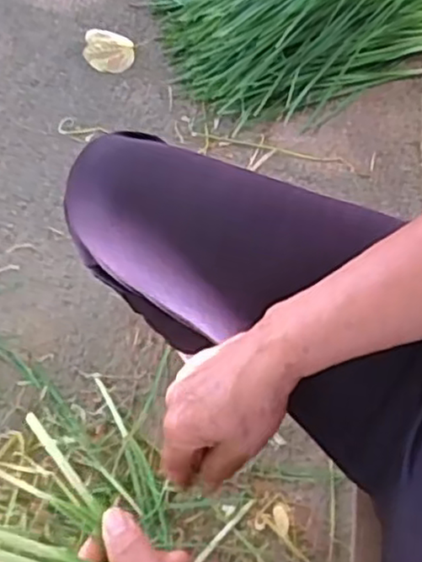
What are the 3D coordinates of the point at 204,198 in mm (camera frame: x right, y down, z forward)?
(-4, -57, 450)

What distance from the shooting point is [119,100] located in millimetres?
1031

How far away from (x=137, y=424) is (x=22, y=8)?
743 millimetres

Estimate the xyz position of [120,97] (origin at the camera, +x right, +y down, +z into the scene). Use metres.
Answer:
(-0.144, -0.294, 1.035)

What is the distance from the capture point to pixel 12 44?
1085 millimetres

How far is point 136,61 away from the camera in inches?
41.47

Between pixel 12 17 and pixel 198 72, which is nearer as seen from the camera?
pixel 198 72

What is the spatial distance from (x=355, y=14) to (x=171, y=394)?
2.464 ft

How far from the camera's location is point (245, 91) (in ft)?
3.205

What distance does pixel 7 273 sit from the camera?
36.70 inches

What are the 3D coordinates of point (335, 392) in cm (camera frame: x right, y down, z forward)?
(8.5, 7.4, 45.7)

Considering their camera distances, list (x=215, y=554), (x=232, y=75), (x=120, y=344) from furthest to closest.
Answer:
(x=232, y=75) > (x=120, y=344) > (x=215, y=554)

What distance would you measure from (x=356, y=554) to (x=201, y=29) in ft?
2.614

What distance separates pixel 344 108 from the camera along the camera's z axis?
3.253ft

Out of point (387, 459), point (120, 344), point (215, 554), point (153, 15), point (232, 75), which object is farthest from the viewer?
point (153, 15)

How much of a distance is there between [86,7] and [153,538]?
2.732 ft

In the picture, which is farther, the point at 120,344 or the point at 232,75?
the point at 232,75

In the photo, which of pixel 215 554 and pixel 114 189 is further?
pixel 215 554

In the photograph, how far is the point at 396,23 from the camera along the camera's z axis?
98.6cm

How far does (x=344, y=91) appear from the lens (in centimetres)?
99.6

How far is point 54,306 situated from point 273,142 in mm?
388

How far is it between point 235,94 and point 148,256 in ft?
1.922

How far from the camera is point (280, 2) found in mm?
957
